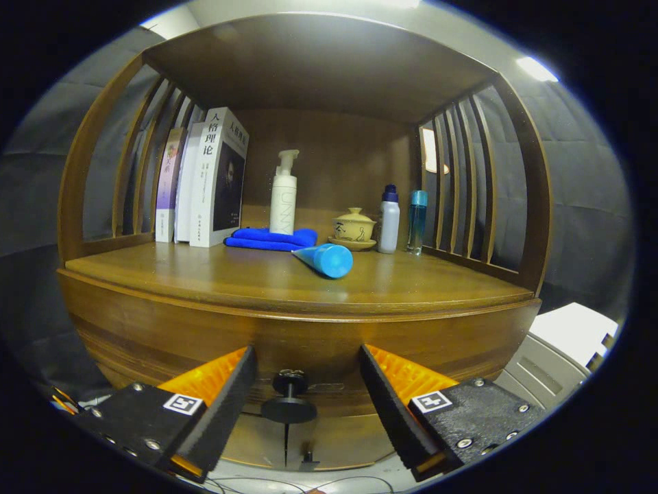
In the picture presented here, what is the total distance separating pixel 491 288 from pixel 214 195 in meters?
0.39

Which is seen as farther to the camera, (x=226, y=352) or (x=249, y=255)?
(x=249, y=255)

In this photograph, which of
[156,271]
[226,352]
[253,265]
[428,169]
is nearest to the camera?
[226,352]

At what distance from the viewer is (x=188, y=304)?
124 millimetres

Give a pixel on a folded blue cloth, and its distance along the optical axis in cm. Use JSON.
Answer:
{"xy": [272, 239], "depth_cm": 33.3}

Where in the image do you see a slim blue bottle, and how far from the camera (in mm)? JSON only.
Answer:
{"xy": [417, 221], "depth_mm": 417}

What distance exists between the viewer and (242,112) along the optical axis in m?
0.42

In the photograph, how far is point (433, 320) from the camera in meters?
0.14

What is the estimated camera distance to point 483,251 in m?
0.28

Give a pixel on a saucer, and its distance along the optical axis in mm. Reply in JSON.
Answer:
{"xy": [354, 244], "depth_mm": 375}

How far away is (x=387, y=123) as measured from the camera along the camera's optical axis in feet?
1.52

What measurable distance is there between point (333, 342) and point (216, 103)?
0.57 m

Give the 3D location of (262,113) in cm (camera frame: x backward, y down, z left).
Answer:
(-43.1, -37.0, 14.6)

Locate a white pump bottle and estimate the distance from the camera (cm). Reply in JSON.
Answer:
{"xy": [283, 195], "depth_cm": 36.8}

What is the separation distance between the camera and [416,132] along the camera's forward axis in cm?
46.4

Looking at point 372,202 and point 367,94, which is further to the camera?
point 372,202

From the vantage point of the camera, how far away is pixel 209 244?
0.988ft

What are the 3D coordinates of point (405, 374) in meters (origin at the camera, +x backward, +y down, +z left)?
(-0.098, 0.077, -0.044)

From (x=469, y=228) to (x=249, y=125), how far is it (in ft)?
1.69

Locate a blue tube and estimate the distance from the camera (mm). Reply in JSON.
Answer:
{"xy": [327, 261], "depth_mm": 200}

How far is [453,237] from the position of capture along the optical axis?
1.172ft

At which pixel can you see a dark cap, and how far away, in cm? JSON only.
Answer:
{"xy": [391, 194], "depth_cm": 38.3}

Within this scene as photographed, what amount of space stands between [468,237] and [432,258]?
0.09m
